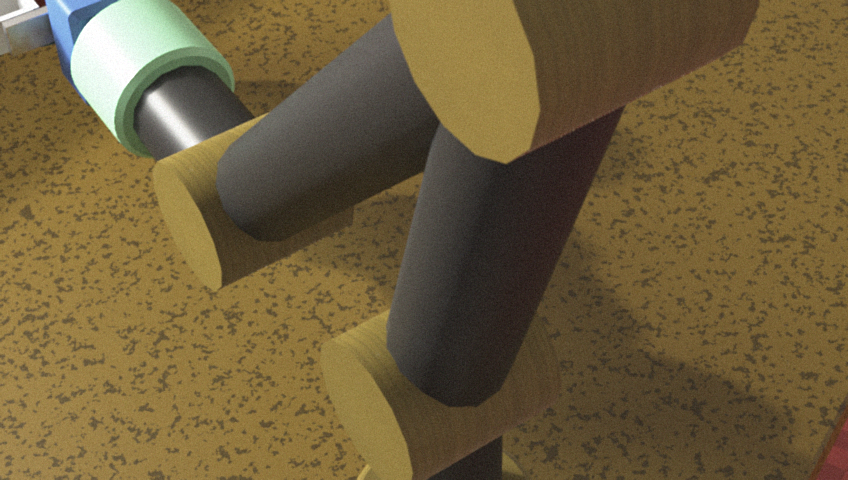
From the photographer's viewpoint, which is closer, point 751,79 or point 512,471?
point 512,471

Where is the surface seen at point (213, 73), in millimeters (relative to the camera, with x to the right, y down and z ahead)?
(-98, -78, 651)

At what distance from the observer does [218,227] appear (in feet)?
1.899

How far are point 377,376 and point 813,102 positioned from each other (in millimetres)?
428

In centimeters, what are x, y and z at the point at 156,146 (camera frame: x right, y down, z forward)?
(-12.1, -4.2, 63.0)

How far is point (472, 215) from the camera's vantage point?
0.389m

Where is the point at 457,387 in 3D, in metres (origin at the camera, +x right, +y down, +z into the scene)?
(0.011, 0.050, 0.475)

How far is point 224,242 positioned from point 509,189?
0.234 m

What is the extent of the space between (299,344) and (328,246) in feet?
0.227

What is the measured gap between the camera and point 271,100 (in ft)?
2.714

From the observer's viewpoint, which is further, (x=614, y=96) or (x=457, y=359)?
(x=457, y=359)

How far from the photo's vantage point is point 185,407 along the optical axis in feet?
2.177

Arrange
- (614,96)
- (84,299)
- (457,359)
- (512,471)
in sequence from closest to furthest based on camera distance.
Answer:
(614,96) → (457,359) → (512,471) → (84,299)

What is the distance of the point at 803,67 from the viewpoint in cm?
83.5

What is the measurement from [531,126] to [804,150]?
0.504 metres

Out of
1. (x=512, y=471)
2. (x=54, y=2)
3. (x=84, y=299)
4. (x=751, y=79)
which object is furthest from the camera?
(x=751, y=79)

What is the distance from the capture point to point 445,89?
343 mm

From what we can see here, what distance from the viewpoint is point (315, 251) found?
736 mm

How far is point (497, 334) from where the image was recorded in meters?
0.445

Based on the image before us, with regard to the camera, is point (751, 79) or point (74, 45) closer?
point (74, 45)

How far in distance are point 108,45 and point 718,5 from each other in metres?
0.385

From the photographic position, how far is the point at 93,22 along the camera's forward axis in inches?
25.79

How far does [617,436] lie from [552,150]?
31.4cm
